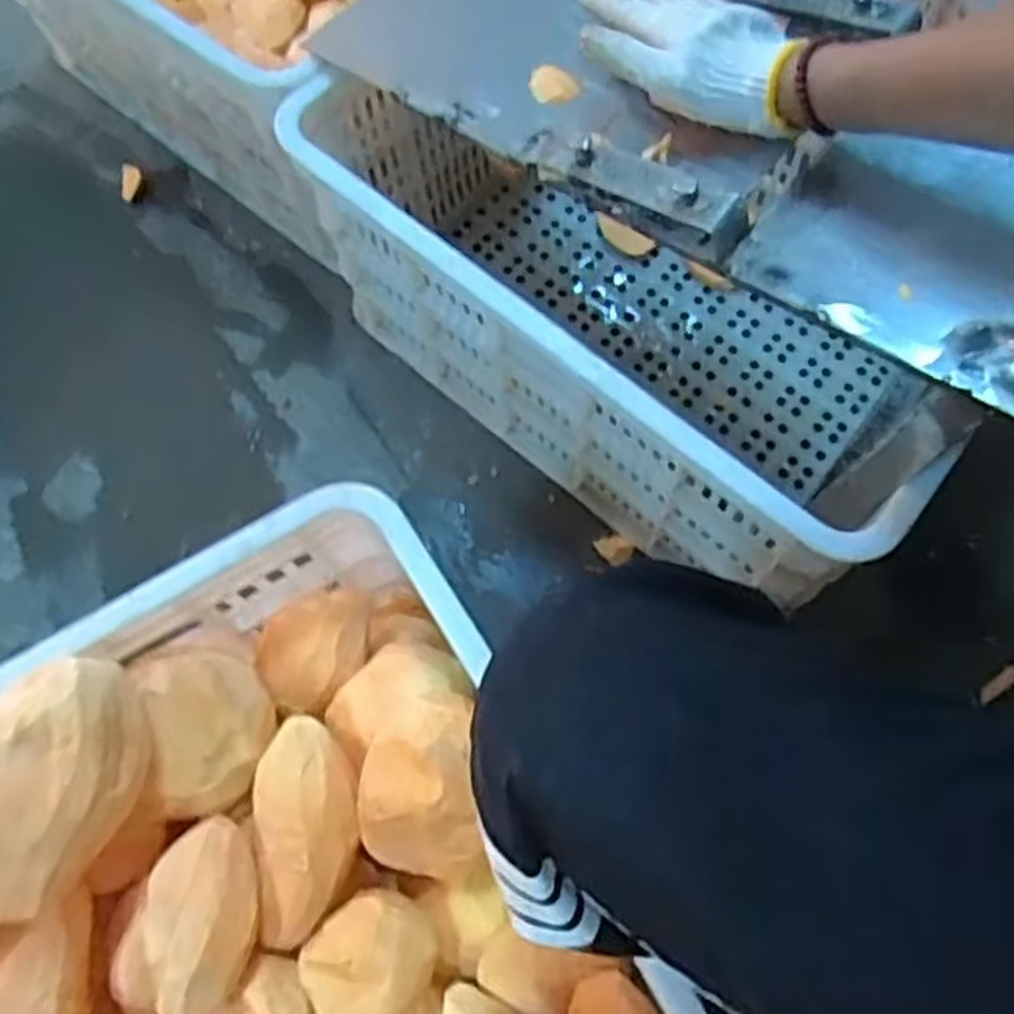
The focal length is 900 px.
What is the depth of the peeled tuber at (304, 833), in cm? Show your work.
Edge pixels: (291, 715), (306, 940)
True span ≈ 13.2 cm
Span in the image = √((306 − 291)² + (940 − 715)²) = 225 px
Distance = focal length × true span / span in the image = 900 × 13.2 / 225 = 52.8 cm
